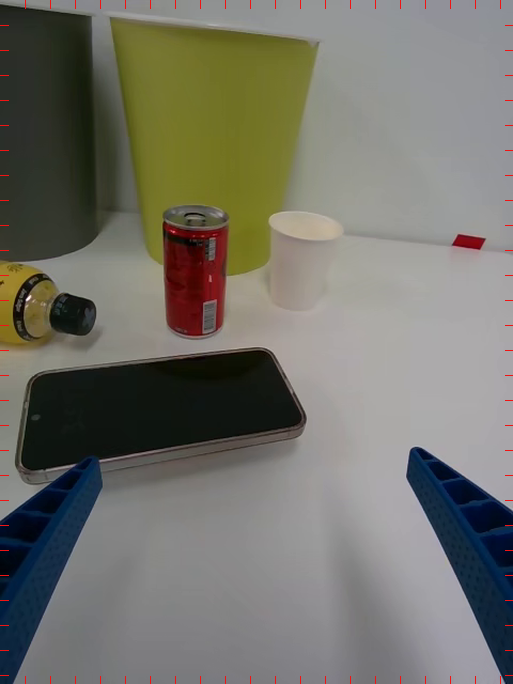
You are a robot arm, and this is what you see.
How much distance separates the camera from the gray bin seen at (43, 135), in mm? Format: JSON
{"value_mm": 395}
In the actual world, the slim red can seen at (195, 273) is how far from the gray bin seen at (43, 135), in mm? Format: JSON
{"value_mm": 221}
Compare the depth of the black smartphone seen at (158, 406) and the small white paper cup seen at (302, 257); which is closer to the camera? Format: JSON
{"value": "black smartphone"}
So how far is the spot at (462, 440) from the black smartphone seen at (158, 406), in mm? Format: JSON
{"value_mm": 222}
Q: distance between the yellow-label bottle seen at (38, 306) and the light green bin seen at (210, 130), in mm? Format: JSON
{"value_mm": 213}
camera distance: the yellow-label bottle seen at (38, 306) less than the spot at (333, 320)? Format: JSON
{"value": true}
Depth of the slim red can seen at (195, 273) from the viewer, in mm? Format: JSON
{"value_mm": 331}
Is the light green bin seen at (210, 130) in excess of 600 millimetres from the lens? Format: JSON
{"value": false}
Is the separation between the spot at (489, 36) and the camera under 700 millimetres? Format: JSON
{"value": true}
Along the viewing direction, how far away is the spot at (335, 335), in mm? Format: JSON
{"value_mm": 403}
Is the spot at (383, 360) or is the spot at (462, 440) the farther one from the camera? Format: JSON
{"value": "spot at (383, 360)"}
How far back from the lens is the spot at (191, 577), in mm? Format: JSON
{"value_mm": 213}
